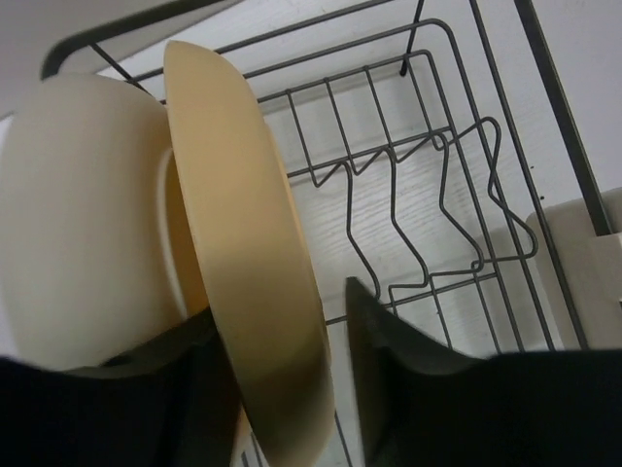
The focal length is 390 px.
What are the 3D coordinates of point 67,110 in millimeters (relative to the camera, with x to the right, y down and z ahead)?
(-70, -36, 109)

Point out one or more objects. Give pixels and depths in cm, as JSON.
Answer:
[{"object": "yellow-orange plate", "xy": [248, 254], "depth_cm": 9.4}, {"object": "cream plate", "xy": [86, 213], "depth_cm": 9.9}, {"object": "cream cup holder", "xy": [584, 273], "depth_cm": 19.4}]

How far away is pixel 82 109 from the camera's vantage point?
0.11 metres

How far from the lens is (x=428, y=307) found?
28.8cm

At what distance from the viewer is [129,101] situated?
0.12 meters

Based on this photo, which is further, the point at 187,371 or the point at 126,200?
the point at 126,200

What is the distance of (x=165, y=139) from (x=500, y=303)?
0.26 metres

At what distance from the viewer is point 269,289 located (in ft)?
0.32

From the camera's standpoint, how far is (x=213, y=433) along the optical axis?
0.280ft

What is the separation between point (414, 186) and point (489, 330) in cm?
12.1

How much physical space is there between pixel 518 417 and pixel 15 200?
0.12m

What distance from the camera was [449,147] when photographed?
29.5 centimetres

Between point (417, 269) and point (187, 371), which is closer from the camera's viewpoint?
point (187, 371)

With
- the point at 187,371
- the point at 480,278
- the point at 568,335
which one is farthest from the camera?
the point at 480,278

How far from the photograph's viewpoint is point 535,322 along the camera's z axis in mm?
282

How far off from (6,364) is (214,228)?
2.30 inches

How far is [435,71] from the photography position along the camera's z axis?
0.29 meters

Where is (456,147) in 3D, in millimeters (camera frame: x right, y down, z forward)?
(110, -68, 293)
